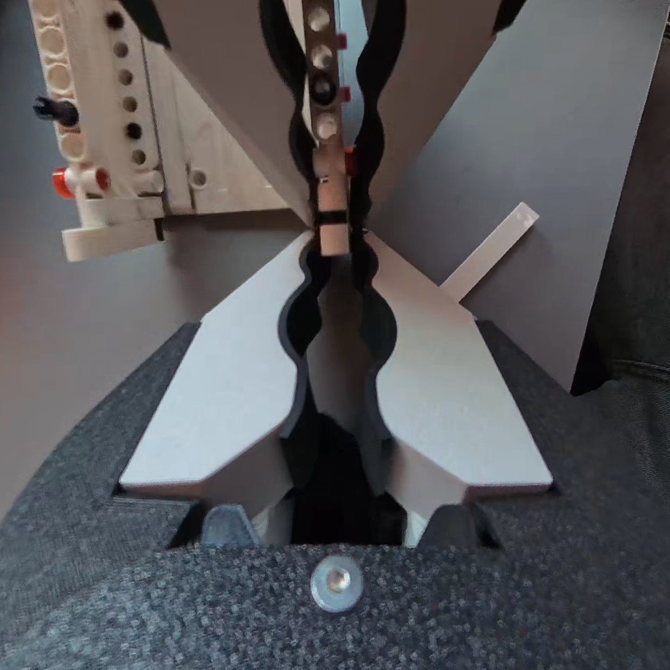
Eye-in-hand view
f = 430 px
Say the depth of point (607, 469). Use mm.
Answer: 68
How far off is point (188, 33) from whoever took this picture in mm?
Answer: 72
Is point (28, 349) in front of point (382, 601), as seen from the camera?
Answer: no
Is point (49, 184) more distant from the camera than 70 mm?
Answer: yes
Work out how far point (421, 266) is from the camera's viewpoint. Use mm.
Answer: 148
Could you check if point (450, 224) is closer to the camera than 200 mm?
Answer: yes
